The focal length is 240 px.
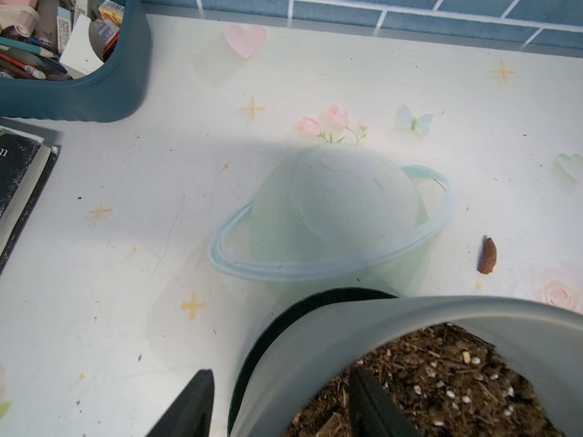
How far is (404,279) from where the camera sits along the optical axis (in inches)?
10.23

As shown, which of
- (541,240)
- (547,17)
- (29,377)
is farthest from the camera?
(547,17)

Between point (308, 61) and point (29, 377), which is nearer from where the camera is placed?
point (29, 377)

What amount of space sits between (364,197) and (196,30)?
0.286m

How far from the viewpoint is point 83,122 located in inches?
10.59

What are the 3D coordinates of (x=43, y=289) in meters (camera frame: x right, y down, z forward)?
(-0.239, 0.064, 0.222)

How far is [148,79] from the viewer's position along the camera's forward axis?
292mm

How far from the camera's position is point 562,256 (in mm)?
287

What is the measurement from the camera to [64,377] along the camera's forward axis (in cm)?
20.5

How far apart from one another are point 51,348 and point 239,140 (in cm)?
26.3

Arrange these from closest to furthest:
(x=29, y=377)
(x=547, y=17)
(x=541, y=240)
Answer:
(x=29, y=377), (x=541, y=240), (x=547, y=17)

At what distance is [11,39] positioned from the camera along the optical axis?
23.5cm

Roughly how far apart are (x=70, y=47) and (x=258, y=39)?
198 mm

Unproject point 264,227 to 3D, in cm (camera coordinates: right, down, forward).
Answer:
(-3.0, 1.0, 25.9)

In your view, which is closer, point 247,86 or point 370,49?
point 247,86

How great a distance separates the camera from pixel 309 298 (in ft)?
0.803

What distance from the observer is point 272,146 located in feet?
0.936

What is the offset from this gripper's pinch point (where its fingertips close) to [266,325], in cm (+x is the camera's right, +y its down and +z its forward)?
(-2.1, 4.3, 14.2)

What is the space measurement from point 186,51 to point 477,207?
38.8 cm

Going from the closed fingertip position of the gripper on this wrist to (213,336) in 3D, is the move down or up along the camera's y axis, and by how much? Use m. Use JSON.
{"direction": "down", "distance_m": 0.051}

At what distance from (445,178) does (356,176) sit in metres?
0.106

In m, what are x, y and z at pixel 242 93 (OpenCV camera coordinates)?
(-0.060, -0.139, 0.300)

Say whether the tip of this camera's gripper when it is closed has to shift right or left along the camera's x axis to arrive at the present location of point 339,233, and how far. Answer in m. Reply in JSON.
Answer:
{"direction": "right", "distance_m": 0.055}

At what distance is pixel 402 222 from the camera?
27.7 cm

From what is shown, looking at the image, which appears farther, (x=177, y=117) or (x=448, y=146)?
(x=448, y=146)

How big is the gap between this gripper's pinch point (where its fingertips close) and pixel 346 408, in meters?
0.138

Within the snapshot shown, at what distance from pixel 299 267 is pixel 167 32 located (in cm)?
31.5
